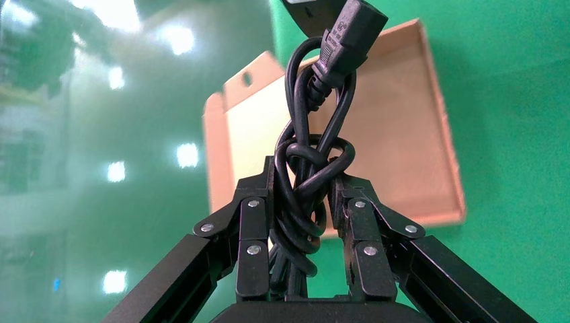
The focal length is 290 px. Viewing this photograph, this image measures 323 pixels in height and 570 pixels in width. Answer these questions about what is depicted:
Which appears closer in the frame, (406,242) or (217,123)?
(406,242)

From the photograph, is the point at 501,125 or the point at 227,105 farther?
the point at 227,105

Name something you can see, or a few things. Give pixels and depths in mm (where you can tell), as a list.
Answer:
- cord (311, 158)
- box (403, 134): 393 mm

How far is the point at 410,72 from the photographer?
394mm

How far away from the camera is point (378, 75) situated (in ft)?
1.358

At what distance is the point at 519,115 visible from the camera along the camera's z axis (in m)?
0.339

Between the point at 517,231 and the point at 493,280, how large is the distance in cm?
6.2

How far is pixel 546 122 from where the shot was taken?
12.86 inches

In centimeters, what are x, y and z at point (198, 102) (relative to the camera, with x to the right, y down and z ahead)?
(-19.7, -14.1, 65.9)

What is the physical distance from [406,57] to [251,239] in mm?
385

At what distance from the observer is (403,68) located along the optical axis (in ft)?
1.304

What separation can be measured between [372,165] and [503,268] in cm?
19.1

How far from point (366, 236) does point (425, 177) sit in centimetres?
31.2

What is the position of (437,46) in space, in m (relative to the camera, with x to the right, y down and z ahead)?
(0.200, -0.157, 0.384)

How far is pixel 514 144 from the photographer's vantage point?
33.9 centimetres

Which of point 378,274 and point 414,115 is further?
point 414,115

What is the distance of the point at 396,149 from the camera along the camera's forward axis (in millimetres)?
395

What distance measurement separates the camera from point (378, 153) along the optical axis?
40.6 cm
